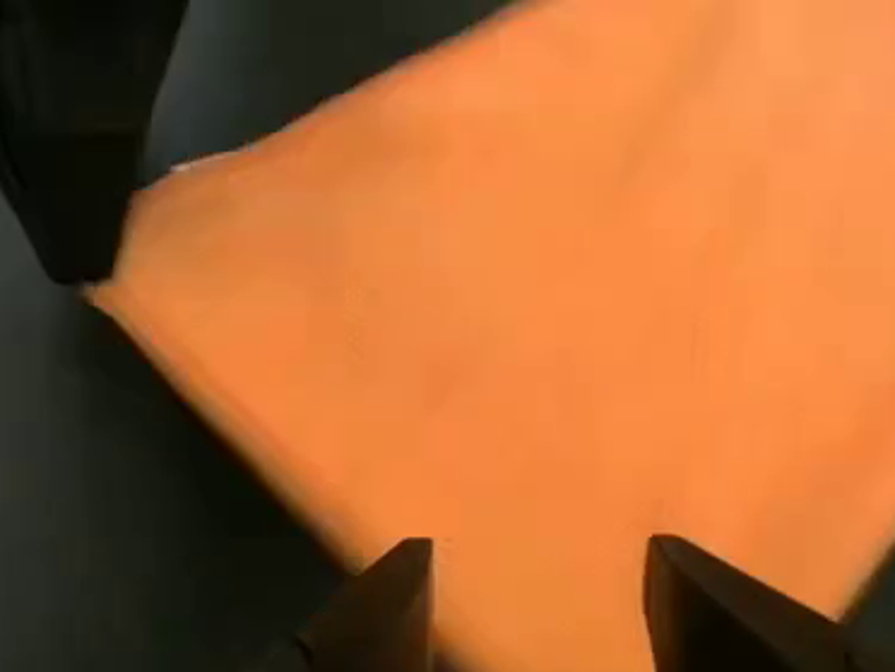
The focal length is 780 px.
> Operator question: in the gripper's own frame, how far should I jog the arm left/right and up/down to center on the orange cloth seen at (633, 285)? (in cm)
right: 3.2 cm; up: 2.2 cm
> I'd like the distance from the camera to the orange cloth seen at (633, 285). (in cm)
19.7 cm
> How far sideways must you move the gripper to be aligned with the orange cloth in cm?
right: 3.2 cm
